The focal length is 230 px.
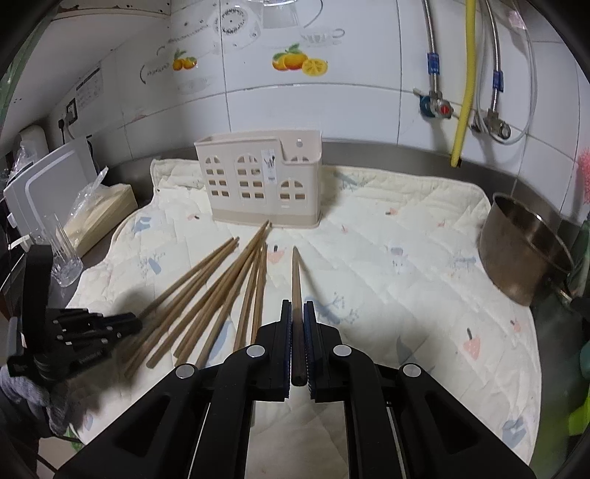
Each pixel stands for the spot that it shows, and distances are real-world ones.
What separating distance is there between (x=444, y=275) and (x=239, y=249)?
290mm

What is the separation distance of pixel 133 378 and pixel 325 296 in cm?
23.3

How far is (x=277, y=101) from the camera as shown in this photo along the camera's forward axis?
1.170ft

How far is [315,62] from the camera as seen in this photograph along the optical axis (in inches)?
11.64

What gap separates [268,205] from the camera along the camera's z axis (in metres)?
0.337

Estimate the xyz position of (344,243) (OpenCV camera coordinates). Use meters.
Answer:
(0.071, -0.010, 0.319)

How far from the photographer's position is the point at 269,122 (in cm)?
38.6

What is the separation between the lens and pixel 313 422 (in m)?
0.142

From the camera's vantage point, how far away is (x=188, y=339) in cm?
20.4

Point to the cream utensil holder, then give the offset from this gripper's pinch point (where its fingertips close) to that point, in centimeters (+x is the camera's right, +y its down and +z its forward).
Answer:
[258, 181], offset (-5.3, -13.6, 18.4)

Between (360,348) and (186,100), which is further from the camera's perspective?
(186,100)

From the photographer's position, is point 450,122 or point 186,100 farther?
point 186,100

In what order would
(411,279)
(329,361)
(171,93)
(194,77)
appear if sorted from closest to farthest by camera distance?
(329,361), (411,279), (194,77), (171,93)

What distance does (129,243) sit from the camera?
1.128ft

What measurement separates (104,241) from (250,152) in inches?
15.96

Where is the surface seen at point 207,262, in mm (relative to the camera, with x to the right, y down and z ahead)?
(-122, 17, 299)

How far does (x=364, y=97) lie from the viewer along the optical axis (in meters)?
0.322

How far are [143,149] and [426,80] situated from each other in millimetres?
660
